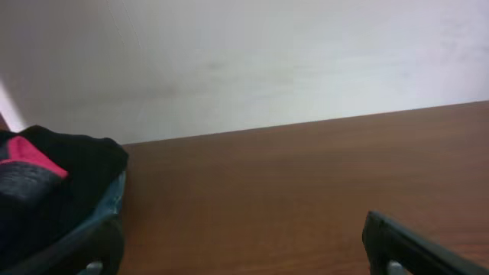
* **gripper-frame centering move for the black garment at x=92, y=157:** 9.1 inches left, 4.7 inches down.
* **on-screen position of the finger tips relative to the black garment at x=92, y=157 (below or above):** Below.
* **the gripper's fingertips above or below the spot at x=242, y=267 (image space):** Above.
